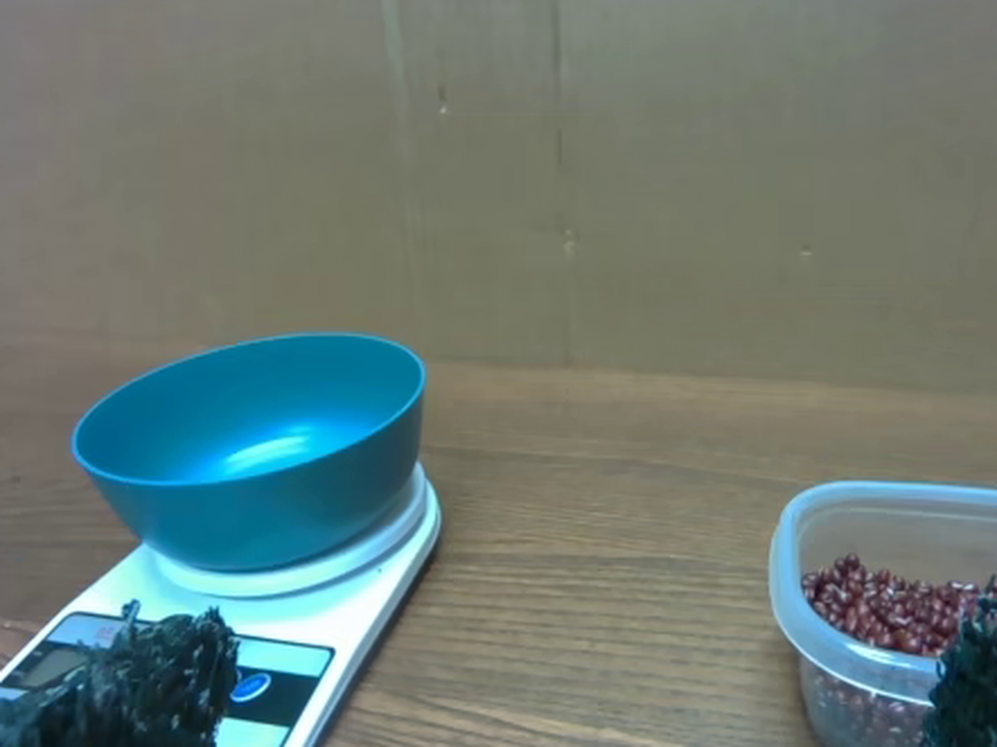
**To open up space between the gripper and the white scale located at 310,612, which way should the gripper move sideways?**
right

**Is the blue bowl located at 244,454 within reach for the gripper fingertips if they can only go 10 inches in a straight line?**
no

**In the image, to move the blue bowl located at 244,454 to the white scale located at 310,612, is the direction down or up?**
down

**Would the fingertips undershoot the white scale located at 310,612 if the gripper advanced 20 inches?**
no

